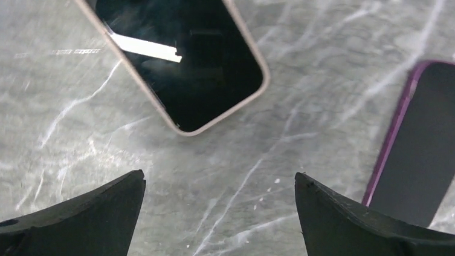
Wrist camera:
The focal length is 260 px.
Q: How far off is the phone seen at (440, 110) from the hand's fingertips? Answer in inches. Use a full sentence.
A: The gap between the jaw tips and the phone seen at (440, 110) is about 7 inches.
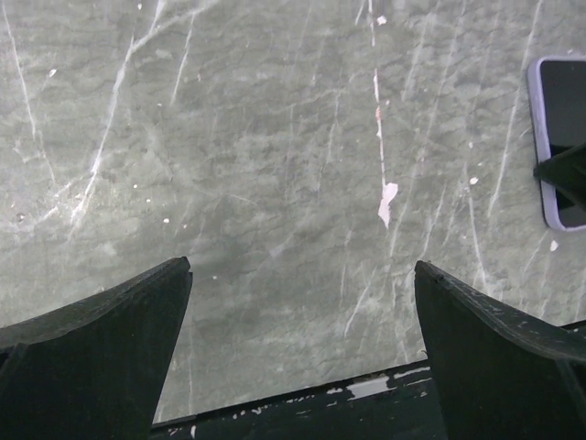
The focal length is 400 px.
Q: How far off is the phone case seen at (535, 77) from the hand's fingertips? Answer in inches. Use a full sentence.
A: The gap between the jaw tips and the phone case seen at (535, 77) is about 12 inches.
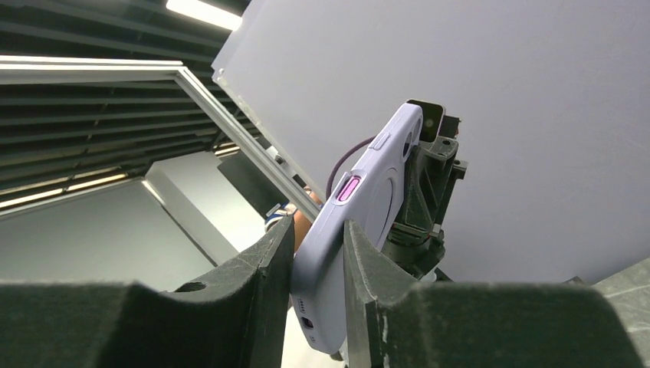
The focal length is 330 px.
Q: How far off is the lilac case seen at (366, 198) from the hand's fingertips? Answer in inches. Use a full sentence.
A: The gap between the jaw tips and the lilac case seen at (366, 198) is about 1 inch.
